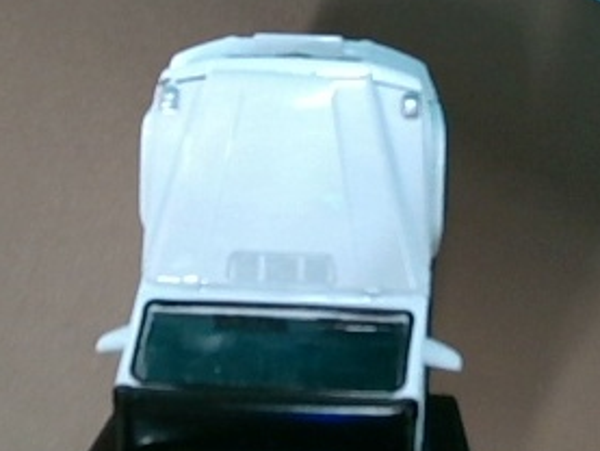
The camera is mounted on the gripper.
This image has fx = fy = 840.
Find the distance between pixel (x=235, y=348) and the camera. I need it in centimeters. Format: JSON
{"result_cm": 12.5}
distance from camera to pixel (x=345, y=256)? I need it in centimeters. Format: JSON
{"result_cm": 13.0}
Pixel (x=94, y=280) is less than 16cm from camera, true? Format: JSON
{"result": false}
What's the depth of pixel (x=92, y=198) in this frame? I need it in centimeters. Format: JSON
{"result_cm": 21.4}
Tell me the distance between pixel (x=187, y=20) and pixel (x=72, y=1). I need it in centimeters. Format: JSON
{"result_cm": 2.9}
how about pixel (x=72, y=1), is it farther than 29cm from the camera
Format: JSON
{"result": false}
